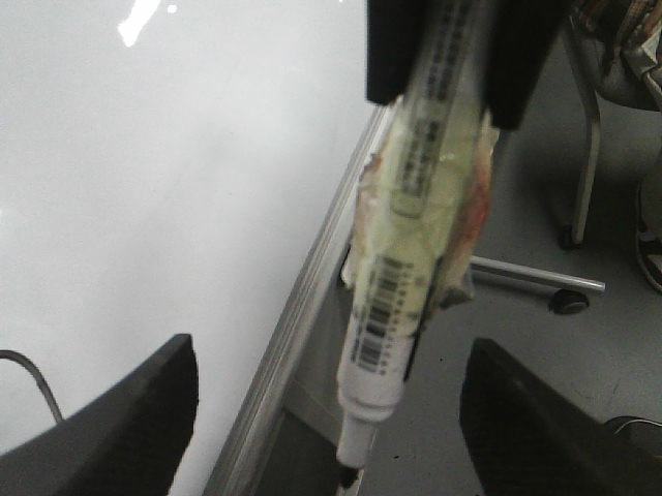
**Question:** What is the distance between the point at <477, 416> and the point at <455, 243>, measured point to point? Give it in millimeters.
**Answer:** 37 mm.

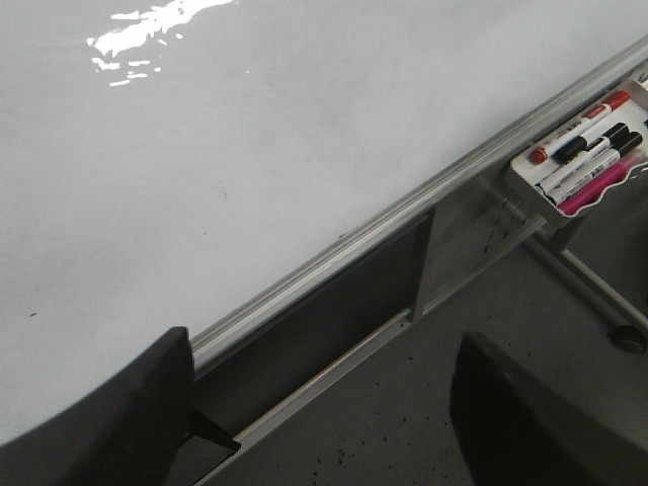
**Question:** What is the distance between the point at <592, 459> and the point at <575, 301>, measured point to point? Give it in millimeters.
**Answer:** 1251 mm.

